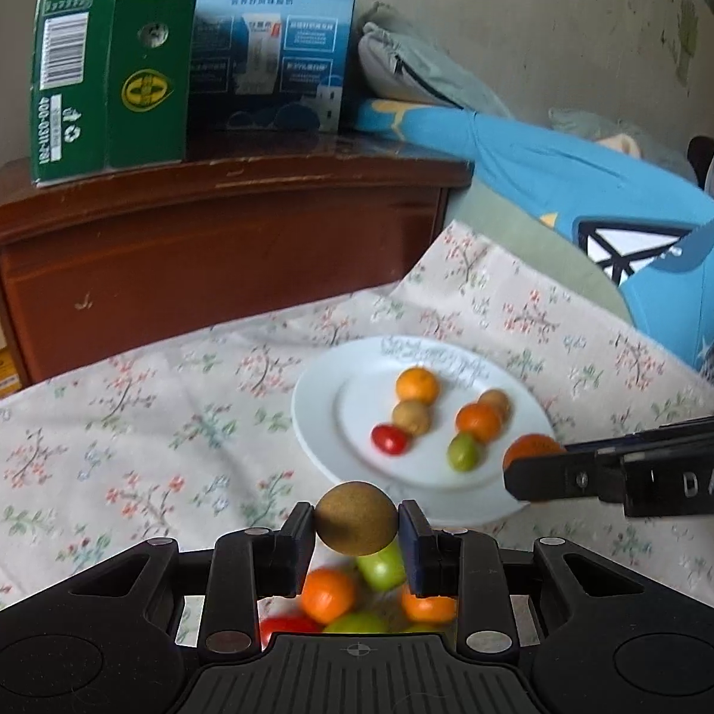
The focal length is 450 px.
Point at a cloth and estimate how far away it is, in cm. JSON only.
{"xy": [174, 438], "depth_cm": 29.9}
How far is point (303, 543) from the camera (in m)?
0.118
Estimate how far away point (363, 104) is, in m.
0.542
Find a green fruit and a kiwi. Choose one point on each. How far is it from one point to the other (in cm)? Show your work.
Green fruit: at (463, 449), depth ≈ 29.5 cm
Kiwi: at (353, 519), depth ≈ 14.1 cm
Difference in the image plane ≈ 7.2 cm
Depth difference = 29.5 - 14.1 = 15.4 cm
Straight-line distance = sqrt(difference in the image plane^2 + depth difference^2) = sqrt(7.2^2 + 15.4^2) = 17.0 cm
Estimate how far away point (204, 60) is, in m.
0.414
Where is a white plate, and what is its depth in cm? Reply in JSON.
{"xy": [344, 393], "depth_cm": 35.3}
